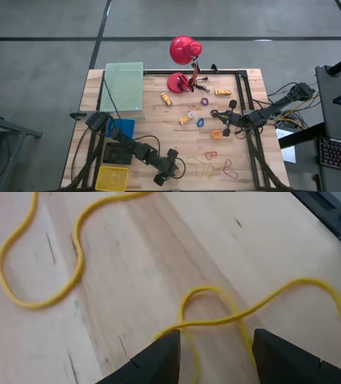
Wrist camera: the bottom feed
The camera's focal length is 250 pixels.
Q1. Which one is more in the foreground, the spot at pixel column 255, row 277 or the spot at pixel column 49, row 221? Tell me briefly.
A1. It's the spot at pixel column 255, row 277.

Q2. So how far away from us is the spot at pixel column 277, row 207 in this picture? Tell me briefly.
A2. The depth is 14.6 centimetres.

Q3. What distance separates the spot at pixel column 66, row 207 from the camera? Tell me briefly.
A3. About 16.5 centimetres from the camera.

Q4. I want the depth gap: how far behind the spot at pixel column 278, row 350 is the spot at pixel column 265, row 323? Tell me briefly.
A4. 3.4 centimetres more distance.

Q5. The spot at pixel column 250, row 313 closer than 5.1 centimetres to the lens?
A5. Nope

